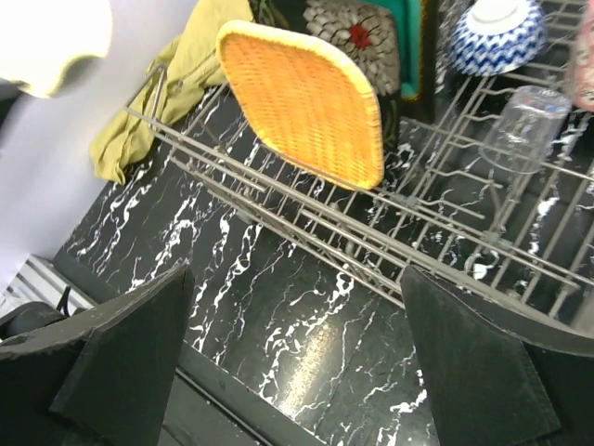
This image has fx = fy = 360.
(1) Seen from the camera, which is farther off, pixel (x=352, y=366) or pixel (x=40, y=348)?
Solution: Pixel (x=352, y=366)
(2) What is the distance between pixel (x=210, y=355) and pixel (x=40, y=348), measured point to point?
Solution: About 46.5 centimetres
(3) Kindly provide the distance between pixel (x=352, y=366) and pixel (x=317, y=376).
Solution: About 4.4 centimetres
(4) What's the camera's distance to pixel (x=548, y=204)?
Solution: About 42.1 centimetres
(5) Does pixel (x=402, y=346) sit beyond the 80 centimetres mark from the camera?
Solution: No
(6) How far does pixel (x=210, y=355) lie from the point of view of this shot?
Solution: About 50.0 centimetres
